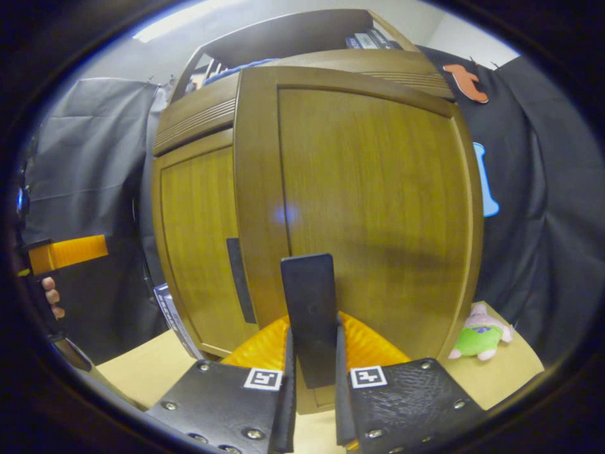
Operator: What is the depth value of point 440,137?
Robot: 5.9 in
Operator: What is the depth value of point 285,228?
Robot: 5.6 in
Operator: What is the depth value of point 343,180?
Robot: 5.8 in
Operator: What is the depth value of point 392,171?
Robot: 5.9 in
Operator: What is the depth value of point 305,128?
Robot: 5.5 in
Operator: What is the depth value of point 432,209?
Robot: 6.0 in
